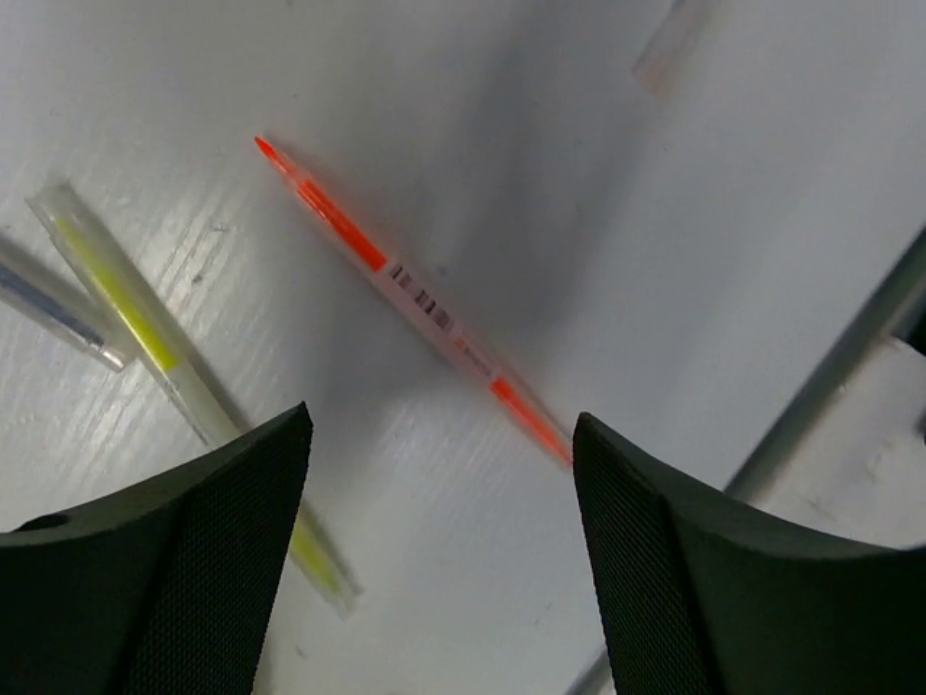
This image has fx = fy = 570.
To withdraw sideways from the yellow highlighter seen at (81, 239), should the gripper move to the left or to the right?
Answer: right
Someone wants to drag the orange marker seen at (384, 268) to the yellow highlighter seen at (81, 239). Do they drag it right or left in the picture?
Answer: left
